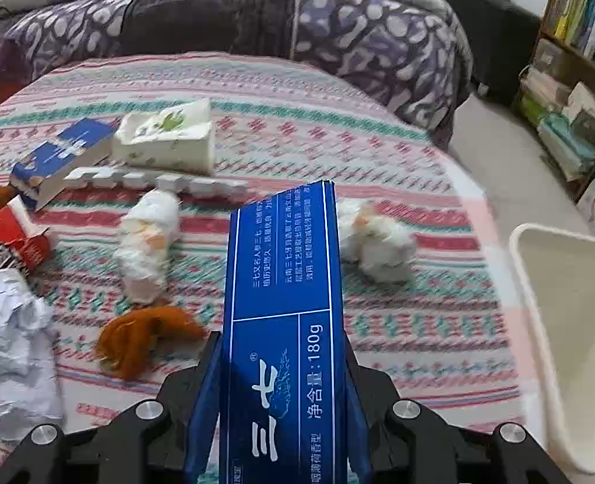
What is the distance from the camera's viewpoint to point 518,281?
0.24 m

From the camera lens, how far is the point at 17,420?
0.12 meters

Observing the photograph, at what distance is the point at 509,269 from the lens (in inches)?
9.66

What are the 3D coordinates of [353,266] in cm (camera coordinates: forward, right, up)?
(23.3, 3.7, -1.6)

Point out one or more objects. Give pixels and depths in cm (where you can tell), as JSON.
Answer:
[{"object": "white bin", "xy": [593, 334]}, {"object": "long blue box", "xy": [285, 334], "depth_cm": 10.6}, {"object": "bed", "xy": [344, 130], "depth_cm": 33.7}]

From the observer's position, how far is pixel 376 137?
341mm

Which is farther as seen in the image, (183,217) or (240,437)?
(183,217)

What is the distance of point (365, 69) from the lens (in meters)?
0.49

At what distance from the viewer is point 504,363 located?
19.3 cm

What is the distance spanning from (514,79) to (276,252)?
4.410ft

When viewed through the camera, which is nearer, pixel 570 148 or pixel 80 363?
pixel 80 363

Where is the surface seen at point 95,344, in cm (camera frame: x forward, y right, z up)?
(16.3, -10.6, -5.4)

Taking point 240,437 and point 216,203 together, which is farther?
point 216,203

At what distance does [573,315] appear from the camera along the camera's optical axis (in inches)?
13.38

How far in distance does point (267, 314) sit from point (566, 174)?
1063 millimetres

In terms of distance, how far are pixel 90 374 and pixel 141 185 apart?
0.14m

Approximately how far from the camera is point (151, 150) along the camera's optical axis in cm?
24.6

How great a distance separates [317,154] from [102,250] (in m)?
0.19
